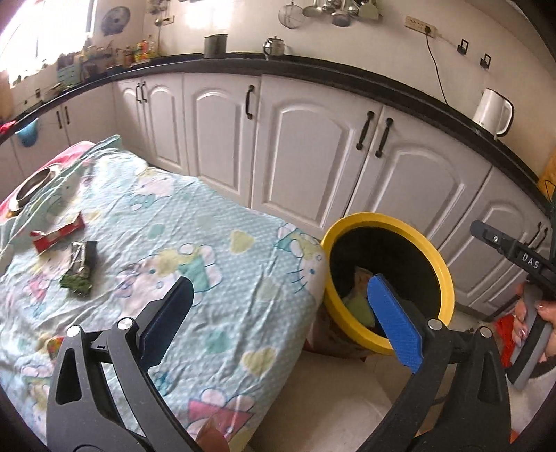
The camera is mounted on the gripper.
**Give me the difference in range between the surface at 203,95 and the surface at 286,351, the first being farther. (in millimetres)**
561 mm

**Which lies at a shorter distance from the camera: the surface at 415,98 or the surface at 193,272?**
The surface at 193,272

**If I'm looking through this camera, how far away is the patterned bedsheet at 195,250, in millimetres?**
233 mm

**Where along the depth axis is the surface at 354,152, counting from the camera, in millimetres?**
612 mm

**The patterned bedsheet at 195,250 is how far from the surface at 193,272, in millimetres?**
30 mm

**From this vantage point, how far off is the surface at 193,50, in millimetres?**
1134 mm

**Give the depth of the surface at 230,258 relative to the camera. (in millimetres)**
234 mm

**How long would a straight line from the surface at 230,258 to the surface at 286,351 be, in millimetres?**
117 mm

